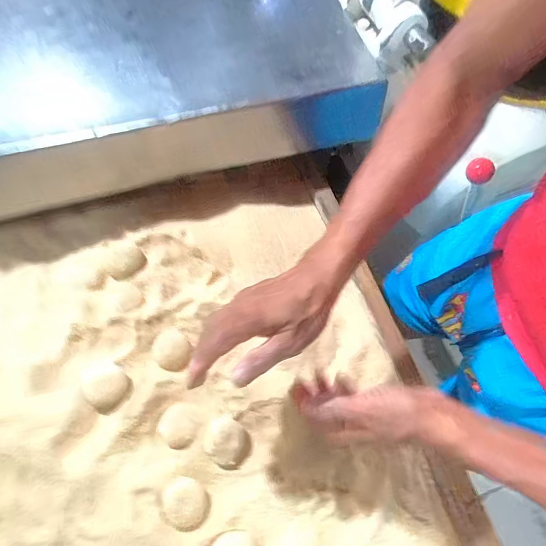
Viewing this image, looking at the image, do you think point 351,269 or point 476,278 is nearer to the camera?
point 351,269

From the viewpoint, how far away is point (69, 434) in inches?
18.05

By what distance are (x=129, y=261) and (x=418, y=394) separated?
415 millimetres

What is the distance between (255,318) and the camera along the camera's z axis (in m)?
0.32

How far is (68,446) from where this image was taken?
1.493ft

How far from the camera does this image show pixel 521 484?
0.941ft

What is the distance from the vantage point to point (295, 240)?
22.59 inches

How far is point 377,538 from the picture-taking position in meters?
0.45

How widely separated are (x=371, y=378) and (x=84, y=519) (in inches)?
14.93

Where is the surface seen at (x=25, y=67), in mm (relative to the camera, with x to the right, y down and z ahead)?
(-351, -292, 542)

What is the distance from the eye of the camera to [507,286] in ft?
1.32

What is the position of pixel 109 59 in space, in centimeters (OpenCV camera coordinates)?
(-22.8, -29.7, 53.1)

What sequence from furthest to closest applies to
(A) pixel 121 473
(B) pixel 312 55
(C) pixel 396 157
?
(B) pixel 312 55 → (A) pixel 121 473 → (C) pixel 396 157

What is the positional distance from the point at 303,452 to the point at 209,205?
1.248ft

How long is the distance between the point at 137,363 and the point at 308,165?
1.275 ft

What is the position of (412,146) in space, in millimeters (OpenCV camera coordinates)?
(119, -108, 325)

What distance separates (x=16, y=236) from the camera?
569 mm

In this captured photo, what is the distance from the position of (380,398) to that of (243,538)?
0.816 ft

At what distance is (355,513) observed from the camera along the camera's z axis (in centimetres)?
44.9

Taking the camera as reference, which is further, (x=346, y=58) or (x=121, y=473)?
(x=346, y=58)

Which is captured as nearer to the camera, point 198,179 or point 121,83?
point 121,83

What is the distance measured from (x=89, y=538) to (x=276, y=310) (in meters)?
0.35

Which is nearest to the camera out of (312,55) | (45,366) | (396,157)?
(396,157)
